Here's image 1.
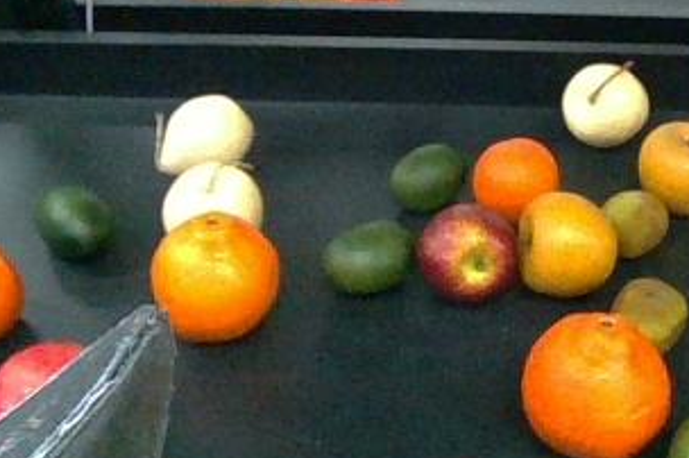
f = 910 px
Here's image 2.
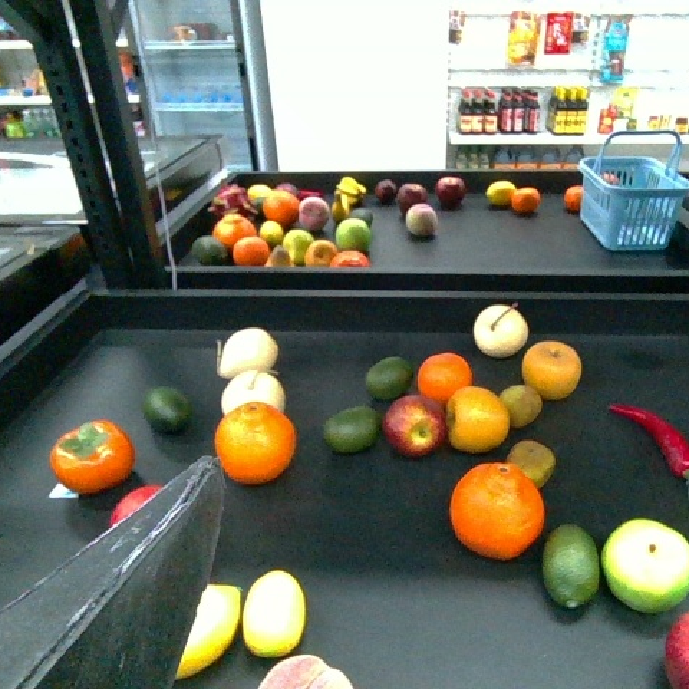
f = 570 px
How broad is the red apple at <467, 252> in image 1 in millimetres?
76 mm
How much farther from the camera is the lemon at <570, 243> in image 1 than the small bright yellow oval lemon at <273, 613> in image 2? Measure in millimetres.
209 mm
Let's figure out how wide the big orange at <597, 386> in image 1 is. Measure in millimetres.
95 mm
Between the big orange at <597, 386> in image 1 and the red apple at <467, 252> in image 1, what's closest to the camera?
The big orange
